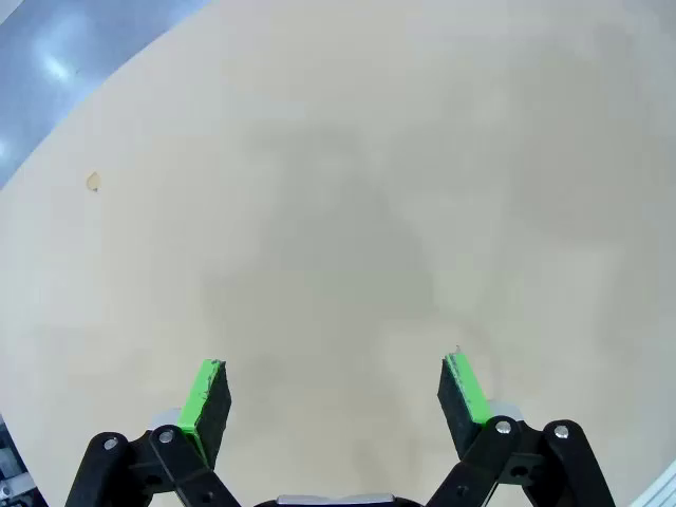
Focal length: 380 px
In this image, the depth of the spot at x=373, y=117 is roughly 0.268 meters.
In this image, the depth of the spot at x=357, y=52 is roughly 0.277 meters.
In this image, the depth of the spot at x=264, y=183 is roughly 0.270 meters.
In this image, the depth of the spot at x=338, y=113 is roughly 0.271 meters.
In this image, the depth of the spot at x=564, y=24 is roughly 0.264 meters.
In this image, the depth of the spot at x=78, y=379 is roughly 0.267 meters.
